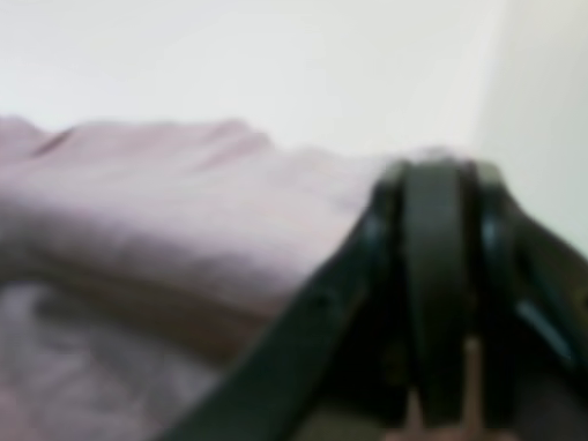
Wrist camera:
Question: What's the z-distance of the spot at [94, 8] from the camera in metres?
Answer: 0.313

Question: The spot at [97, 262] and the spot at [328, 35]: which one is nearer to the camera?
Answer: spot at [97, 262]

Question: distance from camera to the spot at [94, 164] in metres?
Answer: 0.284

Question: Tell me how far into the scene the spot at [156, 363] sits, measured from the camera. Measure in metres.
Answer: 0.240

